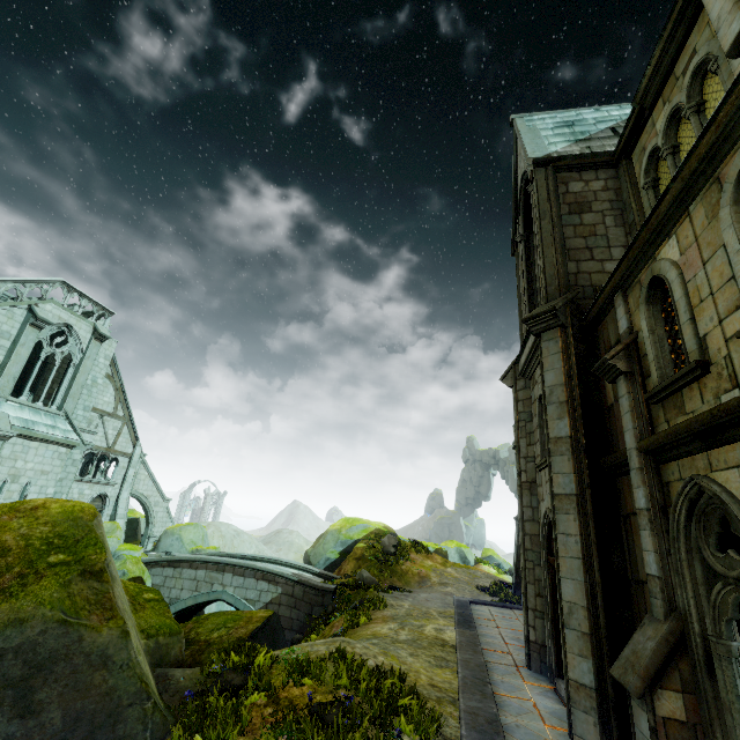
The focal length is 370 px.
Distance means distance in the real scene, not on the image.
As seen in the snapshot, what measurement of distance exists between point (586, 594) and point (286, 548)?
67120mm

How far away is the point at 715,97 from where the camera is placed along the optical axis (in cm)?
886

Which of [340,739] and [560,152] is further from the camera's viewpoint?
[560,152]

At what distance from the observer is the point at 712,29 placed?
23.8 ft

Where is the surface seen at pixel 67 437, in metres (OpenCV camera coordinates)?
(-15.83, 3.54, 19.38)

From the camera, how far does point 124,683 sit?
5973mm

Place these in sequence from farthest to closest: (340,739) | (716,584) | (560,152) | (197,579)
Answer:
(197,579)
(560,152)
(340,739)
(716,584)

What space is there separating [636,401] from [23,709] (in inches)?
420

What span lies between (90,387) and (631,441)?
2878 centimetres

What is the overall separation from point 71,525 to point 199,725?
477 centimetres

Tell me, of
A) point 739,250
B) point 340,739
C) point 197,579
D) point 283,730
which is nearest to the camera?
point 739,250

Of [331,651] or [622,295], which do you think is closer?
[622,295]

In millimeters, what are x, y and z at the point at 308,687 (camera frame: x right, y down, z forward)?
(-1194, 6125, 7141)

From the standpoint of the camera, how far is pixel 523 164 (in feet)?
45.8

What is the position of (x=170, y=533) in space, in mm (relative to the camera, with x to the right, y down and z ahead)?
(-13856, 11366, 25703)

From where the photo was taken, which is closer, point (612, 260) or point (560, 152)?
point (612, 260)

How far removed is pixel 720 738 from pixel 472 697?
419 centimetres

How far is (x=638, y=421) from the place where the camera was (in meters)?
6.64

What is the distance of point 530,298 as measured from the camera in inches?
524

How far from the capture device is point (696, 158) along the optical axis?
5.15m

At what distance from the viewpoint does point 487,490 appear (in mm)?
76500

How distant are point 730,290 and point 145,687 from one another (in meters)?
10.5

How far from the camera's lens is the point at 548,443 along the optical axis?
8.59m
